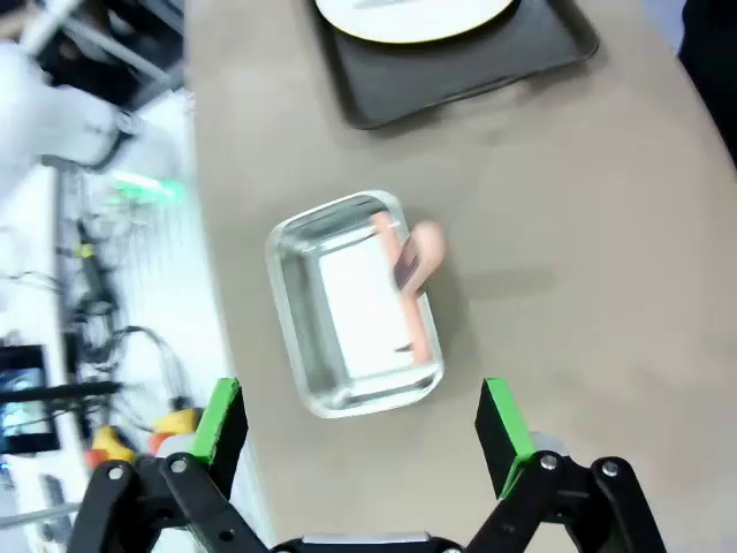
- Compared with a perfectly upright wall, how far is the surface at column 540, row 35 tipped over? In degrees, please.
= 88
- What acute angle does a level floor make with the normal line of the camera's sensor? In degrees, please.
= 70
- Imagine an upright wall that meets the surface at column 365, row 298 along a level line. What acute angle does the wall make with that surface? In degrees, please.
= 90
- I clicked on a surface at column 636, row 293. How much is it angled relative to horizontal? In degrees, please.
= 0
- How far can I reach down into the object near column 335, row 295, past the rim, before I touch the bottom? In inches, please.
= 2.2
